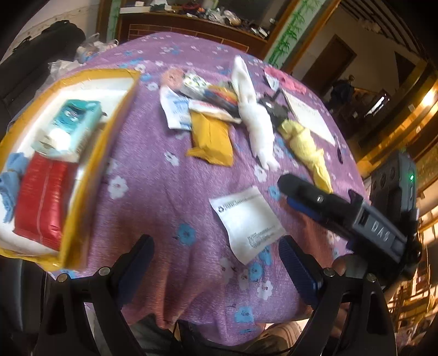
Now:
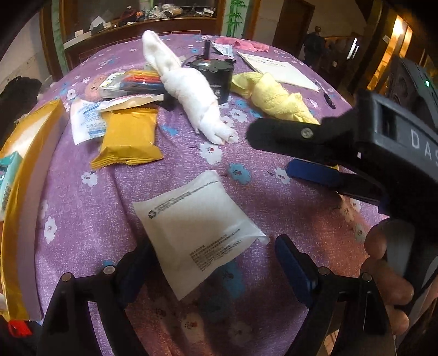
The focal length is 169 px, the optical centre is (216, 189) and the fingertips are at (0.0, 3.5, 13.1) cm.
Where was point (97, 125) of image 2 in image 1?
[186, 119]
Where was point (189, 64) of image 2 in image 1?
[261, 102]
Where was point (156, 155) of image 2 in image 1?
[230, 162]
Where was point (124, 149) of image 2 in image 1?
[214, 151]
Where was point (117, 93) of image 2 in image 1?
[196, 95]
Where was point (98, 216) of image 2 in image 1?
[179, 190]
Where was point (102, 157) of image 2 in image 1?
[197, 150]
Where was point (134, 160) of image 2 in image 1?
[214, 160]
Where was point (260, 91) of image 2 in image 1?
[299, 140]
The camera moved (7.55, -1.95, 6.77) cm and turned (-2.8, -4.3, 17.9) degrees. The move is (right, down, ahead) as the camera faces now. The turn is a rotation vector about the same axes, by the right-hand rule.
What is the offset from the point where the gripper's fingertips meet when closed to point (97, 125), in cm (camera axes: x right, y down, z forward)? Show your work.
Same point in image 1: (186, 119)
Lens distortion: too large to triangulate
Depth ≈ 13.9 cm
Right of the camera ≈ -12.8 cm
Down from the camera ≈ -6.8 cm
From the fingertips = (right, down, depth) - fingertips = (-12.8, -6.8, 13.9) - (0.0, 3.5, 13.1) = (-12.8, -10.3, 0.8) cm
Between the fingers? no
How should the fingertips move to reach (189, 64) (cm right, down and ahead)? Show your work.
Same point in image 1: (261, 102)
Lens distortion: too large to triangulate
Depth ≈ 16.7 cm
Right of the camera ≈ -3.3 cm
Down from the camera ≈ -15.6 cm
From the fingertips = (right, down, depth) - fingertips = (-3.3, -15.6, 16.7) - (0.0, 3.5, 13.1) = (-3.3, -19.1, 3.6) cm
Between the fingers? no
